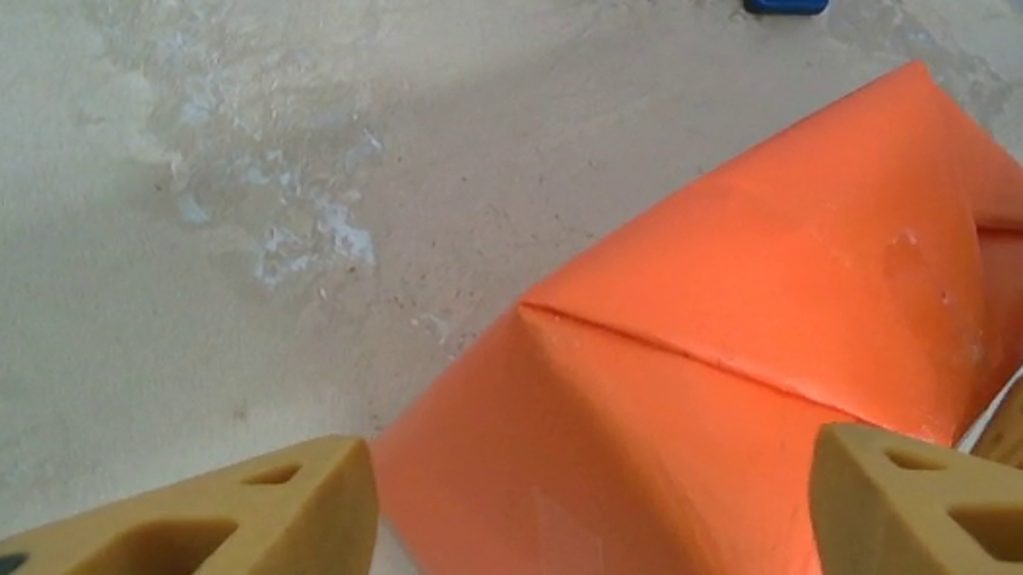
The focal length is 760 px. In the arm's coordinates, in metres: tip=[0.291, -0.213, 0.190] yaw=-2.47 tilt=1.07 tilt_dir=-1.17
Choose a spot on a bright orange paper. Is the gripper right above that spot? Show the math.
Bright orange paper: at (594, 486)
Going straight down, the gripper lands at: (336, 572)
Error right in the image: about 0.021 m
Error up in the image: about 0.005 m
Image right, in the arm's axes = (cos(yaw), sin(yaw)) = (cos(-2.47), sin(-2.47)) = (-0.783, -0.622)
Image up, in the arm's axes = (-sin(yaw), cos(yaw)) = (0.622, -0.783)
Move = error right * image right + error up * image up = 0.021 * (-0.783, -0.622) + 0.005 * (0.622, -0.783) = (-0.013, -0.017) m
New position = tip + move = (0.291, -0.213) + (-0.013, -0.017) = (0.278, -0.230) m
Distance to move = sqrt((-0.013)^2 + (-0.017)^2) = 0.021 m
Lined up (within 0.02 m)? 0.021 >= 0.02, so no
